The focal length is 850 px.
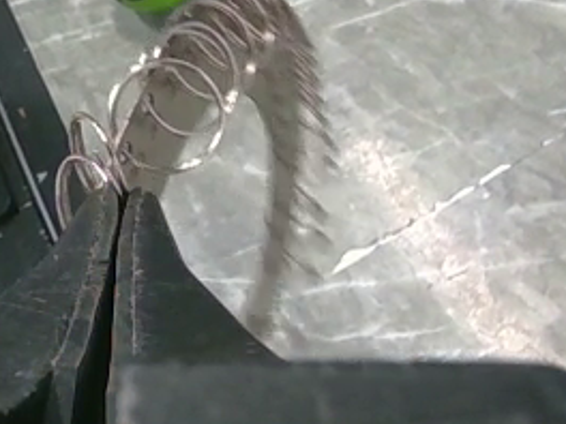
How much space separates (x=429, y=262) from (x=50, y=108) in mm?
282

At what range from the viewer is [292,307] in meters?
0.477

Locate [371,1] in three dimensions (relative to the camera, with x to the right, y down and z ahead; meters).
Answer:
(0.057, -0.136, 0.547)

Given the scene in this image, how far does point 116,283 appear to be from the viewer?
10.1 centimetres

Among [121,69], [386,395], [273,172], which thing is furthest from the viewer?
[121,69]

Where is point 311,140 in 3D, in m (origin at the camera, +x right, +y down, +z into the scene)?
(0.017, -0.044, 0.516)

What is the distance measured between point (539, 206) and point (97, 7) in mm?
338

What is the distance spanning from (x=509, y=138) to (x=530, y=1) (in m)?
0.094

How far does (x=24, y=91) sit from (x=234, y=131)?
0.566ft

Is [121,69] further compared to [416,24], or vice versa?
[121,69]

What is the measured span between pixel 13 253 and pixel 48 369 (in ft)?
1.588

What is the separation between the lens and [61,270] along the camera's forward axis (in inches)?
4.06

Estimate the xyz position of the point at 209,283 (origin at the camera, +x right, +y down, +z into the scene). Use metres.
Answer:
(-0.043, 0.041, 0.494)

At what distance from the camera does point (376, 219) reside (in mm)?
486

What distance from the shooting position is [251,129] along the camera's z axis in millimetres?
530

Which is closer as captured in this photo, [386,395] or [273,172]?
[386,395]

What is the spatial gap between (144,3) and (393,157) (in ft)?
0.641

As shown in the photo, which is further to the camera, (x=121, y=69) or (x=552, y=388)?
(x=121, y=69)

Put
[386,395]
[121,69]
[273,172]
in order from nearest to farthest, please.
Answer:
[386,395] < [273,172] < [121,69]

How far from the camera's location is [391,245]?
47.8 cm

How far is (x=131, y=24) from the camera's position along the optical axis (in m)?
0.592

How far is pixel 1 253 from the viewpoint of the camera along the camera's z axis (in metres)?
0.535

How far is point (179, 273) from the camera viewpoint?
0.343 feet
